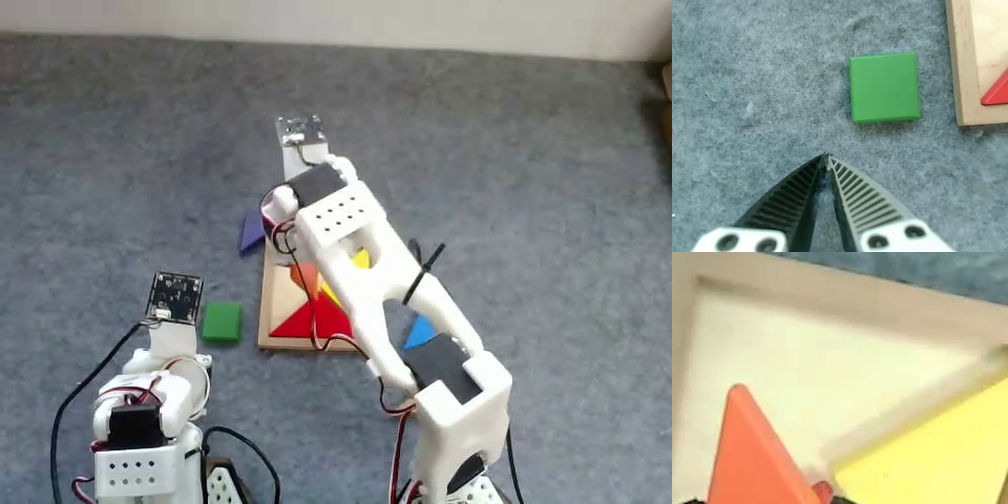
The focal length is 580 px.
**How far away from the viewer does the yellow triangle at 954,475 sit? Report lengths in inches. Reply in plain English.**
Roughly 6.8 in from the viewpoint.

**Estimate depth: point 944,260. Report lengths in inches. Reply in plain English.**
Its depth is about 6.6 in.

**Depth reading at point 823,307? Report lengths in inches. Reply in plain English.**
Close to 6.4 in.

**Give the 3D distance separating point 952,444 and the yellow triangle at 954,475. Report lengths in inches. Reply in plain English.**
~0.4 in

